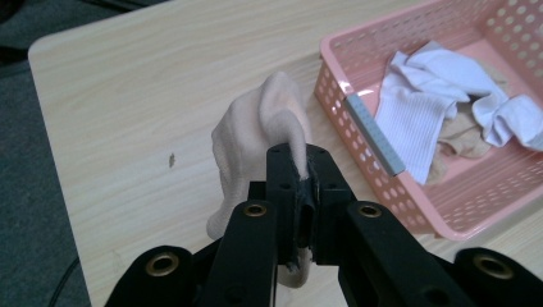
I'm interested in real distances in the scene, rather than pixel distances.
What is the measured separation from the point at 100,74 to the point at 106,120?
2.54 inches

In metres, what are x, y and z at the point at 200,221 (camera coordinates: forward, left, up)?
(0.281, 0.072, -0.069)

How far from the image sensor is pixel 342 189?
3.16 inches

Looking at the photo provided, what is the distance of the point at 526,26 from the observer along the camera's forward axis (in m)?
0.345

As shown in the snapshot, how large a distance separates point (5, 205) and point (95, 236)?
91.8cm

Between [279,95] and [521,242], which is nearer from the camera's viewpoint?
[279,95]

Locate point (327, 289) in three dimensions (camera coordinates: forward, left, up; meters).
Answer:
(0.267, -0.054, -0.132)

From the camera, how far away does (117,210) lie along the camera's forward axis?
27.9 centimetres

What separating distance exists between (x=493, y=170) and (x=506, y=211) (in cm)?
12.2

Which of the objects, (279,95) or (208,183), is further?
(208,183)

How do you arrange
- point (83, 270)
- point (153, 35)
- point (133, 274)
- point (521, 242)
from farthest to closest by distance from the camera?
point (153, 35) → point (521, 242) → point (83, 270) → point (133, 274)

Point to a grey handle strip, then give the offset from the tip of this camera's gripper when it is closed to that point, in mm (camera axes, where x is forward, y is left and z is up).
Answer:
[374,136], offset (121, -77, 22)

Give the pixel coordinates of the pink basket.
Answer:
(357, 128)

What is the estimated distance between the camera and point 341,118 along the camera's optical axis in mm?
301

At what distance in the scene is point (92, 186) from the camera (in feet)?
0.937

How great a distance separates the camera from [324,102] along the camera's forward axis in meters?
0.323

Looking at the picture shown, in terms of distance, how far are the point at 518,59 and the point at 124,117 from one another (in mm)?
502

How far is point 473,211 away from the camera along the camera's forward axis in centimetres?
25.4

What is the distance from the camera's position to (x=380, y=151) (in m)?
0.231
